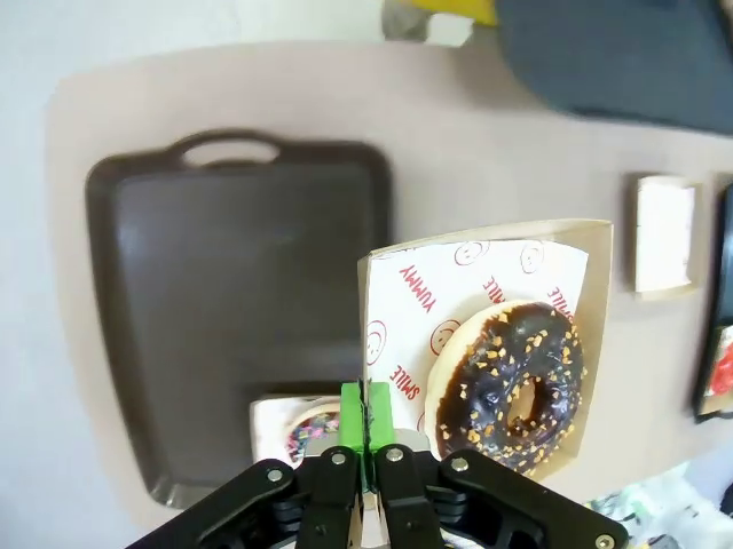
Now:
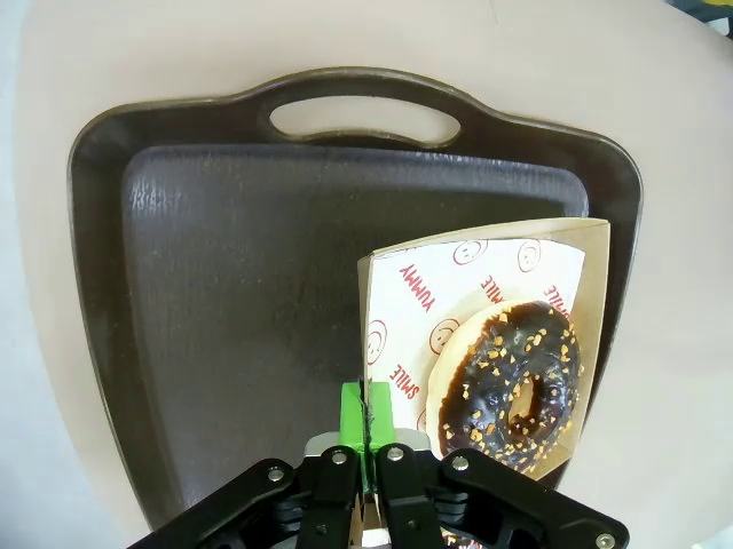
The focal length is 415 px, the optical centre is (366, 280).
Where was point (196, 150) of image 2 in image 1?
[151, 176]
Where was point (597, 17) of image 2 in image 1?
[370, 67]
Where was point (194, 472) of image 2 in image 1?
[153, 382]
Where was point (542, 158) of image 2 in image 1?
[334, 158]
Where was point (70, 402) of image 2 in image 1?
[75, 341]
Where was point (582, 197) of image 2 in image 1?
[366, 177]
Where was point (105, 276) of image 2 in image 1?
[103, 248]
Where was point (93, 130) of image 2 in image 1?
[97, 168]
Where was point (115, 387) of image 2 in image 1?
[106, 316]
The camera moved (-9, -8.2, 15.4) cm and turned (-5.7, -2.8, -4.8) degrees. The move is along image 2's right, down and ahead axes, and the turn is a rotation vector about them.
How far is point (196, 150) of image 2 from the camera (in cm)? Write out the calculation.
Same point in image 1: (151, 176)
Lens distortion: too large to triangulate
Estimated depth ≈ 18.5 cm
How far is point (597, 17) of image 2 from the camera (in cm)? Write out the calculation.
Same point in image 1: (370, 67)
Lens distortion: too large to triangulate
Estimated depth ≈ 17.0 cm
